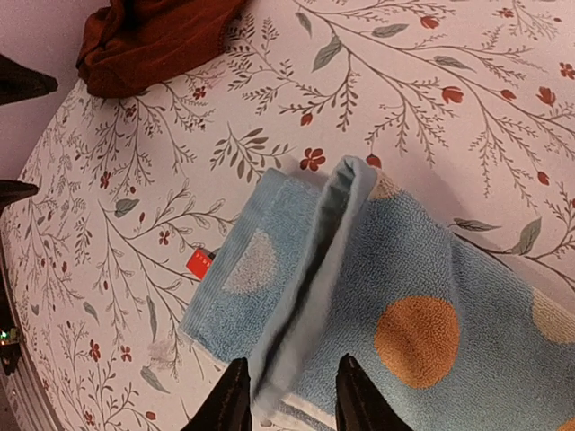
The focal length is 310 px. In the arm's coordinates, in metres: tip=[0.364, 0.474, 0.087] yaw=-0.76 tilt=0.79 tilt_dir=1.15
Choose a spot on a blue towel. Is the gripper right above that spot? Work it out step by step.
Blue towel: pixel (336, 271)
Going straight down, the gripper lands at: (329, 346)
Offset right in the picture ≈ 0.005 m
Offset up in the picture ≈ 0.038 m
Picture right, in the arm's axes = (cos(yaw), sin(yaw)) = (cos(-0.76), sin(-0.76)) = (0.725, -0.689)
Picture up, in the arm's axes = (-sin(yaw), cos(yaw)) = (0.689, 0.725)
Move = offset right · picture right + offset up · picture up = 0.005 · (0.725, -0.689) + 0.038 · (0.689, 0.725) = (0.030, 0.024) m
Target = tip + move = (0.364, 0.474) + (0.030, 0.024) = (0.394, 0.498) m
Length of the move = √(0.030² + 0.024²) = 0.038 m
Lined up (within 0.02 m)? 0.038 ≥ 0.02, so no
